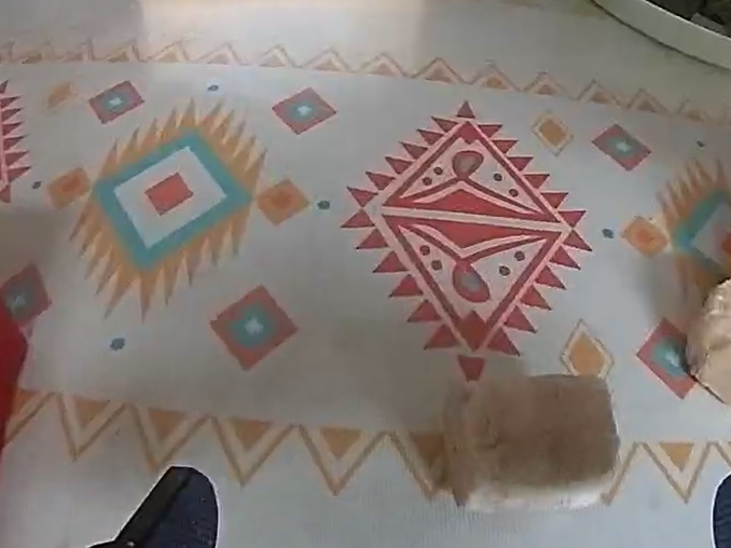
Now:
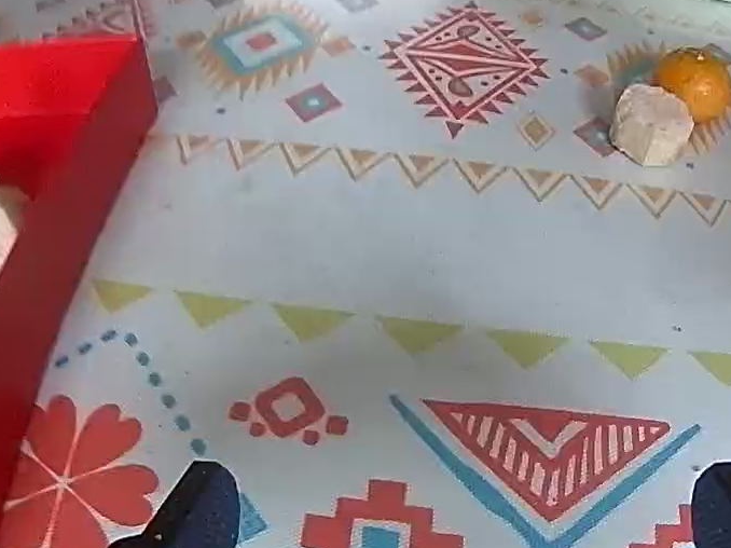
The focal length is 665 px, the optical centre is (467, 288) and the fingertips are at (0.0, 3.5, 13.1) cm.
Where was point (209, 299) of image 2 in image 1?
out of view
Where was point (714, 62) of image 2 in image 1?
out of view
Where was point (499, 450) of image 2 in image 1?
out of view
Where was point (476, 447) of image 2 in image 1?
out of view
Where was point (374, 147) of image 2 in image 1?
[357, 421]
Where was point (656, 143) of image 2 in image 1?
out of view
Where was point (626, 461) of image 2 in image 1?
out of view
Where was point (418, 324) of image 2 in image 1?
out of view
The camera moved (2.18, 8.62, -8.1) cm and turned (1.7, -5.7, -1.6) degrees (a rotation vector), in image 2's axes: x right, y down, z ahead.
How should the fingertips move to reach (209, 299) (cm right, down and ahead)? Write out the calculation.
Match in image 1: out of view, so can't triangulate
Depth by eye ≈ 18.6 cm
Right of the camera ≈ -7.6 cm
Down from the camera ≈ 0.3 cm
From the fingertips = (right, down, depth) − fingertips = (-7.6, 0.3, 18.6) − (0.0, 3.5, 13.1) = (-7.6, -3.2, 5.5) cm
Between the fingers? no
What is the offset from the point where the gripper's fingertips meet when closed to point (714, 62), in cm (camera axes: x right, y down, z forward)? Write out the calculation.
Match in image 1: out of view, so can't triangulate
Depth by eye ≈ 25.0 cm
Right of the camera ≈ 10.2 cm
Down from the camera ≈ -9.4 cm
From the fingertips = (right, down, depth) − fingertips = (10.2, -9.4, 25.0) − (0.0, 3.5, 13.1) = (10.2, -12.9, 11.9) cm
Between the fingers? no
